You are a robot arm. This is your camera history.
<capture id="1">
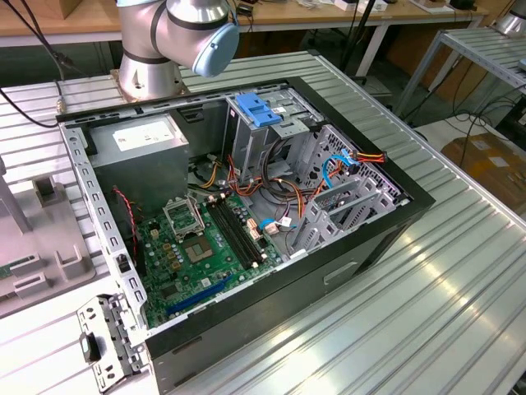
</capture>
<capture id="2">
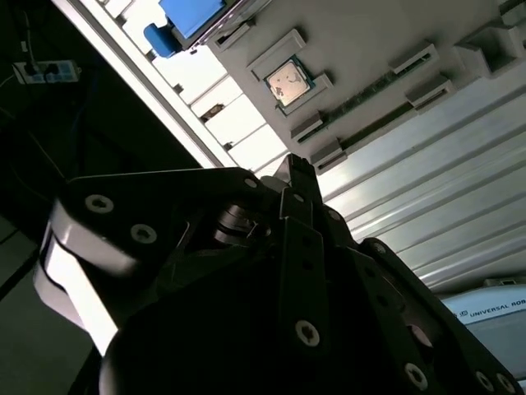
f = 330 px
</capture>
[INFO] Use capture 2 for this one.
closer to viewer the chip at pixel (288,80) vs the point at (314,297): the point at (314,297)
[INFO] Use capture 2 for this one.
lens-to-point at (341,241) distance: 11.4 cm
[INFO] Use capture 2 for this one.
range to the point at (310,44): 29.7 cm
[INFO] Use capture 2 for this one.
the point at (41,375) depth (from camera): 123.4 cm
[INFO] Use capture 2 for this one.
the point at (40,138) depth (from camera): 128.5 cm
